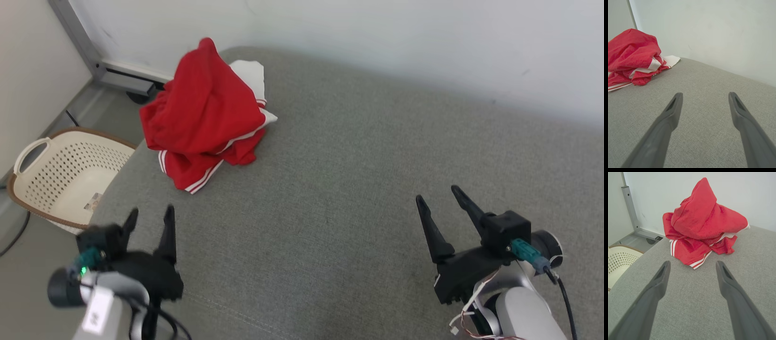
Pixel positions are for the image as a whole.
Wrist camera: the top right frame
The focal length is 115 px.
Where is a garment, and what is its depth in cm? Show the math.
Location: (630, 58)
Edge pixels: (617, 35), (646, 83)
Size in the image = √((646 − 617)² + (83 − 35)²) = 56 px
True size ≈ 16.7 cm
Depth = focal length × true size ÷ size in the image = 115 × 16.7 ÷ 56 = 34.3 cm
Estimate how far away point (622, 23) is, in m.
0.757
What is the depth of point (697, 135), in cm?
20.5
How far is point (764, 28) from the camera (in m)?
0.399
